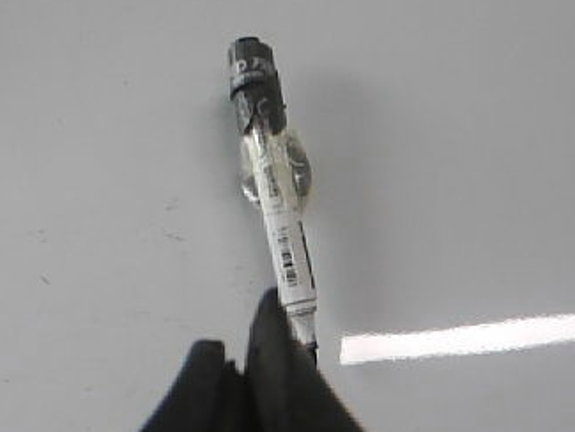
From the camera, how far is the marker near <285, 216>? Use a full sentence.
The camera sees the marker near <285, 216> at a depth of 34.8 centimeters.

From the camera, how far is point <237, 215>? Use a full sentence.
The camera sees point <237, 215> at a depth of 37.1 centimeters.

From the camera, how far is point <38, 146>? Use a full sentence.
The camera sees point <38, 146> at a depth of 37.5 centimeters.

From the camera, how far is point <214, 186>? Use a full sentence.
The camera sees point <214, 186> at a depth of 37.4 centimeters.

From the camera, how far is point <457, 319>? Use a full sentence.
The camera sees point <457, 319> at a depth of 36.4 centimeters.

From the camera, how far is point <0, 287>? Use a full sentence.
The camera sees point <0, 287> at a depth of 36.1 centimeters.

I want to know how far the marker near <285, 216> is from point <237, 215>. Use a full sentence.
In the real scene, the marker near <285, 216> and point <237, 215> are separated by 3.1 centimeters, point to point.

distance camera point <367, 4>
Use a full sentence.
Point <367, 4> is at a depth of 39.4 centimeters.

